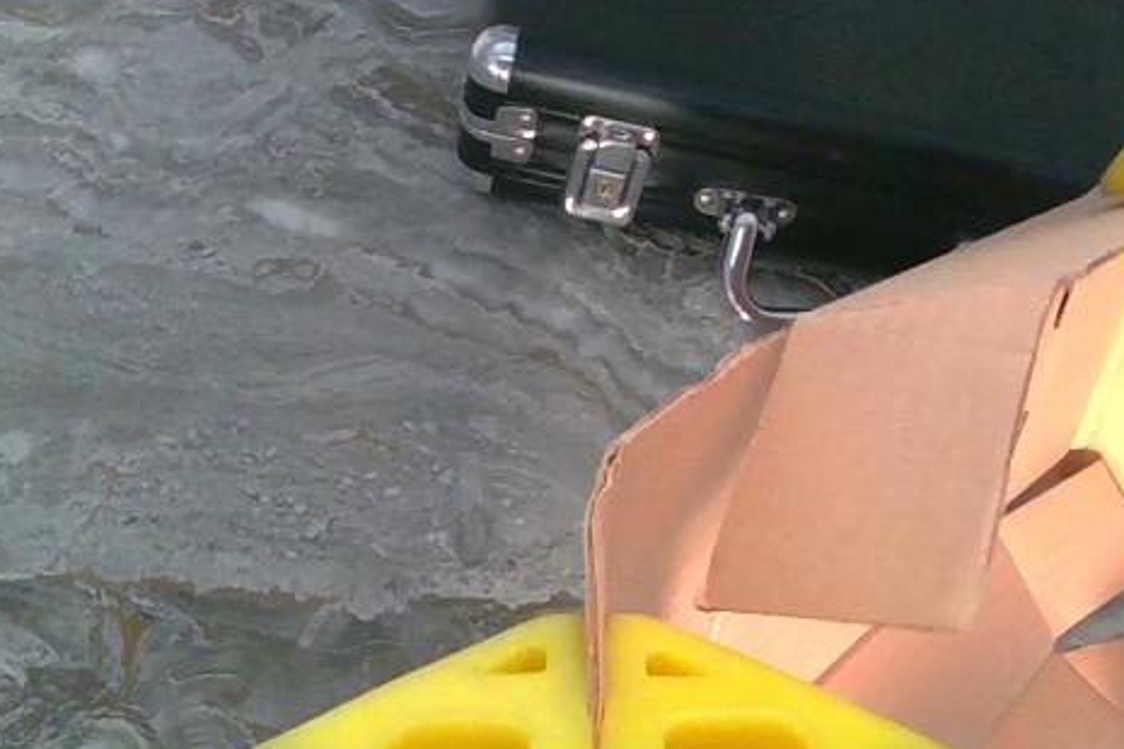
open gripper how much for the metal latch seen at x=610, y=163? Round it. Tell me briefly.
My estimate is 1 inch.
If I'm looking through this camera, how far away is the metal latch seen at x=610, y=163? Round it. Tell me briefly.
It's about 12 inches away.
